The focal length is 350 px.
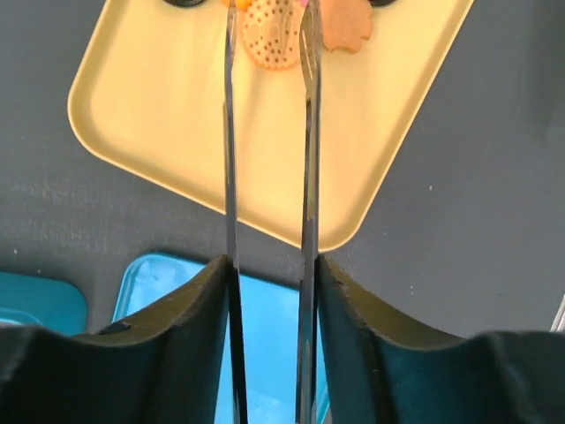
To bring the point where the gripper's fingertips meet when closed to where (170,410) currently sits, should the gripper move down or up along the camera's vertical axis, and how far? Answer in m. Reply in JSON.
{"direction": "down", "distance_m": 0.017}

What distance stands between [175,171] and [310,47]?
0.429 ft

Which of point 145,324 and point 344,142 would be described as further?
point 344,142

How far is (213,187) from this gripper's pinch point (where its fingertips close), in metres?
0.123

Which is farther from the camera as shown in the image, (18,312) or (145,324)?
(18,312)

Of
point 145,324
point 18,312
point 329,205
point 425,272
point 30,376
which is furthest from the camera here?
point 425,272

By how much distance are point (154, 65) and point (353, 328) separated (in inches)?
9.07

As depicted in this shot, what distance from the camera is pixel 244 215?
261 millimetres

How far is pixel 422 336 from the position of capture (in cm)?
6.7

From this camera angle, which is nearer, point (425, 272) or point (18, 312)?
point (18, 312)

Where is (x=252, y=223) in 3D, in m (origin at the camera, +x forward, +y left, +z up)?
(0.261, 0.022, -0.006)

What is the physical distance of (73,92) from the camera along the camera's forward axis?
0.745 feet

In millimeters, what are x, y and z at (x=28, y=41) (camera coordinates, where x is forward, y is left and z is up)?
(228, 169, 116)

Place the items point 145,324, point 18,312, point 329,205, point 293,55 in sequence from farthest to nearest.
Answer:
point 329,205 > point 293,55 > point 18,312 > point 145,324

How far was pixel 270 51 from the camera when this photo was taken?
0.238 m

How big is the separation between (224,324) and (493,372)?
3.88 inches

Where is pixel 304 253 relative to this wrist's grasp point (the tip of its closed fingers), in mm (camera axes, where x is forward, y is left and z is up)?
(119, -20, -9)

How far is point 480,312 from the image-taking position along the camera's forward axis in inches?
11.84

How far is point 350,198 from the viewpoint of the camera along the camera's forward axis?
0.877ft

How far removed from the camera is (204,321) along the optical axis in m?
0.088

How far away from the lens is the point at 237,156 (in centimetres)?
25.4

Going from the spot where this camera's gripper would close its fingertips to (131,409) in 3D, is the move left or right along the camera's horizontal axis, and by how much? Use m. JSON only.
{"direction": "left", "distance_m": 0.019}

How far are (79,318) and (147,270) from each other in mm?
59

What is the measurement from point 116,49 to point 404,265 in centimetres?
26.9

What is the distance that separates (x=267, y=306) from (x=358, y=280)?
3.02 inches

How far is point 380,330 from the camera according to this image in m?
0.073

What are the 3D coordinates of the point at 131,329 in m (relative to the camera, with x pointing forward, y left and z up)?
(0.072, 0.032, -0.024)
